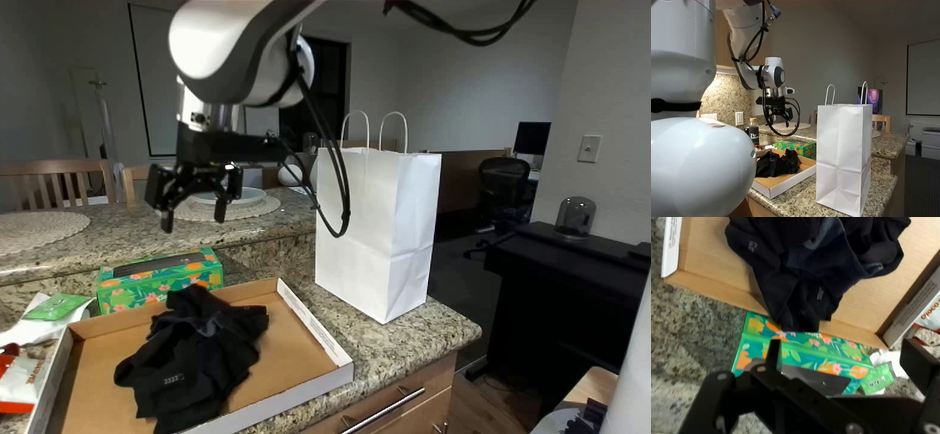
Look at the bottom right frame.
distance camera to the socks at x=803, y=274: 336 mm
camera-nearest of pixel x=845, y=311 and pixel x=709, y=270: Pixel x=709, y=270
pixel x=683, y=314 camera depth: 397 mm
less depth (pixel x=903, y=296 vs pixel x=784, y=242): Pixel x=784, y=242
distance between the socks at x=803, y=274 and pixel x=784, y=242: 60 mm
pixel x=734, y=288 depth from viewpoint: 365 mm
